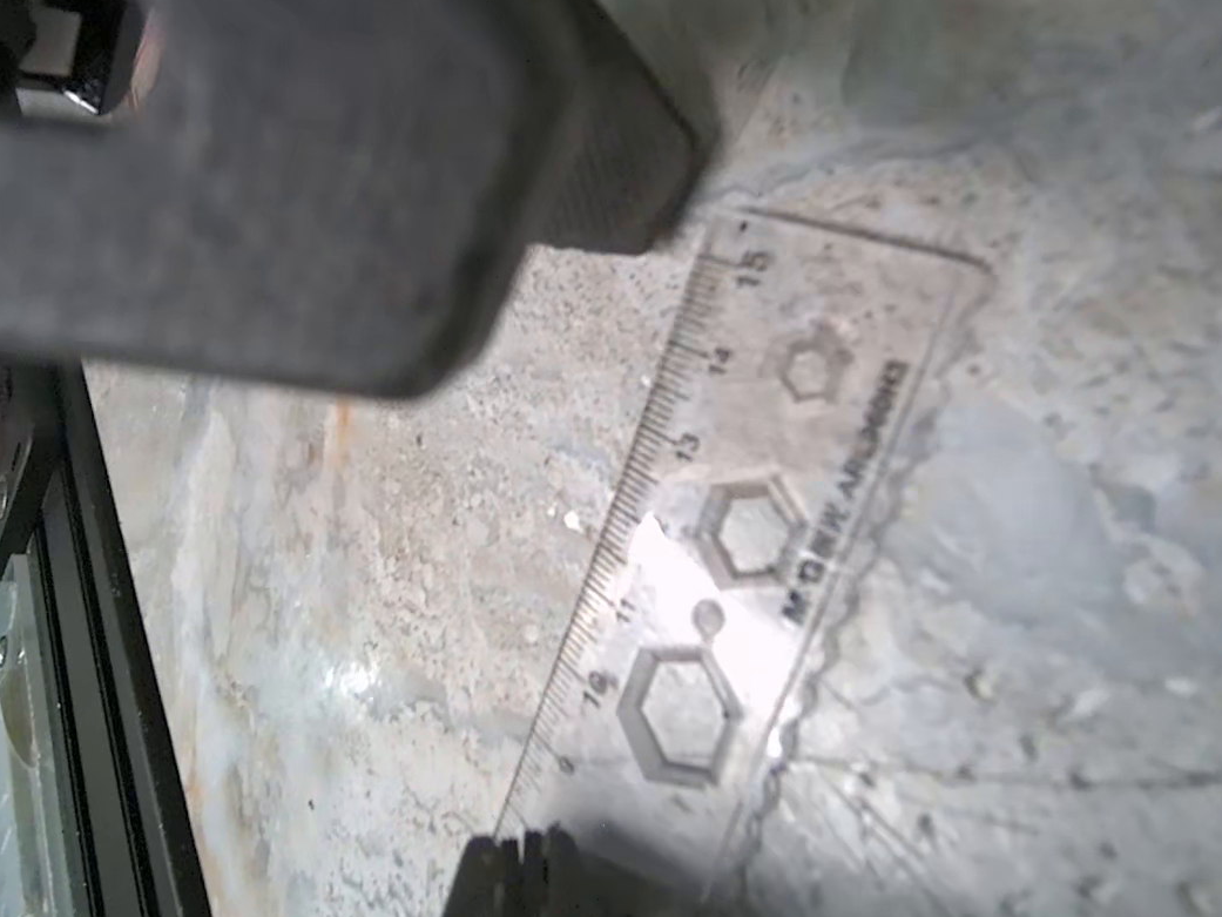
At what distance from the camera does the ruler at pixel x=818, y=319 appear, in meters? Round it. Roughly 0.08 meters.
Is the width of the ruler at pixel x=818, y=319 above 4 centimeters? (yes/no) No.
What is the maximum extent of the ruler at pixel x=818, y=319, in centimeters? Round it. Roughly 6 centimeters.
